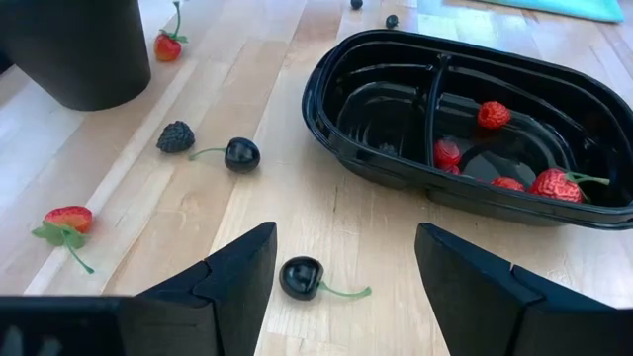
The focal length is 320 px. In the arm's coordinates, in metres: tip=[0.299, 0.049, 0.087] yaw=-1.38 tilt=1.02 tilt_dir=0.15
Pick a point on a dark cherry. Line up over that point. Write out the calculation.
Dark cherry: at (299, 277)
Going straight down, the gripper lands at: (326, 317)
Gap right in the image ≈ -0.017 m
Gap up in the image ≈ 0.017 m
Image right, in the arm's axes = (cos(yaw), sin(yaw)) = (cos(-1.38), sin(-1.38)) = (0.190, -0.982)
Image up, in the arm's axes = (-sin(yaw), cos(yaw)) = (0.982, 0.190)
Move = gap right × image right + gap up × image up = -0.017 × (0.190, -0.982) + 0.017 × (0.982, 0.190) = (0.013, 0.020) m
Target = tip + move = (0.299, 0.049) + (0.013, 0.020) = (0.312, 0.069) m
Distance to move = √(0.013² + 0.020²) = 0.024 m
Already lined up (within 0.02 m)? 0.024 ≥ 0.02, so no
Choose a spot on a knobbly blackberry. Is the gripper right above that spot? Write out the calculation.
Knobbly blackberry: at (175, 136)
Going straight down, the gripper lands at: (326, 317)
Gap right in the image ≈ -0.112 m
Gap up in the image ≈ 0.120 m
Image right, in the arm's axes = (cos(yaw), sin(yaw)) = (cos(-1.38), sin(-1.38)) = (0.190, -0.982)
Image up, in the arm's axes = (-sin(yaw), cos(yaw)) = (0.982, 0.190)
Move = gap right × image right + gap up × image up = -0.112 × (0.190, -0.982) + 0.120 × (0.982, 0.190) = (0.097, 0.133) m
Target = tip + move = (0.299, 0.049) + (0.097, 0.133) = (0.396, 0.182) m
Distance to move = √(0.097² + 0.133²) = 0.165 m
Lined up (within 0.02 m)? 0.165 ≥ 0.02, so no
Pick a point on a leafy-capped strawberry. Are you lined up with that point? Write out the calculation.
Leafy-capped strawberry: at (68, 218)
Going straight down, the gripper lands at: (326, 317)
Gap right in the image ≈ -0.158 m
Gap up in the image ≈ 0.049 m
Image right, in the arm's axes = (cos(yaw), sin(yaw)) = (cos(-1.38), sin(-1.38)) = (0.190, -0.982)
Image up, in the arm's axes = (-sin(yaw), cos(yaw)) = (0.982, 0.190)
Move = gap right × image right + gap up × image up = -0.158 × (0.190, -0.982) + 0.049 × (0.982, 0.190) = (0.018, 0.164) m
Target = tip + move = (0.299, 0.049) + (0.018, 0.164) = (0.317, 0.213) m
Distance to move = √(0.018² + 0.164²) = 0.165 m
Lined up (within 0.02 m)? 0.165 ≥ 0.02, so no
